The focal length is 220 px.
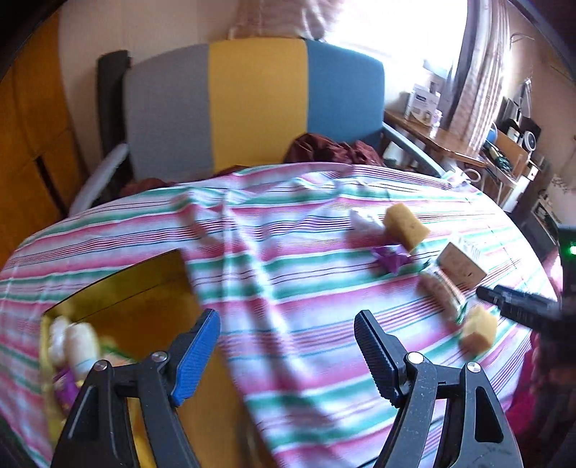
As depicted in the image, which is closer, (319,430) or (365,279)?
(319,430)

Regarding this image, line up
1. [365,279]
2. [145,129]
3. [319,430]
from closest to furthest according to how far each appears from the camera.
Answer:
[319,430] → [365,279] → [145,129]

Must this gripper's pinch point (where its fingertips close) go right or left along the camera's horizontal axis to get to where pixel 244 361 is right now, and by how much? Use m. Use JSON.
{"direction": "left", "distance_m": 0.044}

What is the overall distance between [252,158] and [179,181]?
1.048 feet

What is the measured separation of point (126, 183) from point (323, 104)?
2.970 feet

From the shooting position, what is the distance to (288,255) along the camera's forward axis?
1.011ft

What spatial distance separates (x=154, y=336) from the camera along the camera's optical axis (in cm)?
22.1

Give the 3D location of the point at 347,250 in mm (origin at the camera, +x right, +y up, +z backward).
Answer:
(92, 1, -323)

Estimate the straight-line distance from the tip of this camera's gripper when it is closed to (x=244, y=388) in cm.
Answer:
13.0

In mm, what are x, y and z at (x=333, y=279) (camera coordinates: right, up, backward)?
(62, -38, -288)

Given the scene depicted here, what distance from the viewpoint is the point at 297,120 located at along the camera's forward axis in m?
0.76

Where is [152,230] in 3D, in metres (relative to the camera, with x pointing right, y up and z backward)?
(-0.230, 0.036, -0.328)

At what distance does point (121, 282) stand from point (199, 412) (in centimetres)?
18.4

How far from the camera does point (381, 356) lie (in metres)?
0.08

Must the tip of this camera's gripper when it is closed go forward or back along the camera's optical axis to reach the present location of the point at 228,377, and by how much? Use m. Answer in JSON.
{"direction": "forward", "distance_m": 0.071}

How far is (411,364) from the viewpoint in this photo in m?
0.07

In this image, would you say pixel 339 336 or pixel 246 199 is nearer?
pixel 339 336

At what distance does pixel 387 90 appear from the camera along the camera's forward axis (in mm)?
944

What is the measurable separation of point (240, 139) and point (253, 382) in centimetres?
82.2

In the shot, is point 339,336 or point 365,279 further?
point 365,279

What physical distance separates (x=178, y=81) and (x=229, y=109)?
24.8cm

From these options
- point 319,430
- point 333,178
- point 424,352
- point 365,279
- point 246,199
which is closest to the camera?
point 319,430

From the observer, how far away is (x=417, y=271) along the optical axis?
309 mm

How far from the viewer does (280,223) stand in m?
0.35

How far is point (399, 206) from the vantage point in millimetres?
327

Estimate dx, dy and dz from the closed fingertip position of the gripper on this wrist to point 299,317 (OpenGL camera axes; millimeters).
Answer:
(16, -43, -120)

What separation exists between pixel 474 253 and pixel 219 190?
1.605 ft
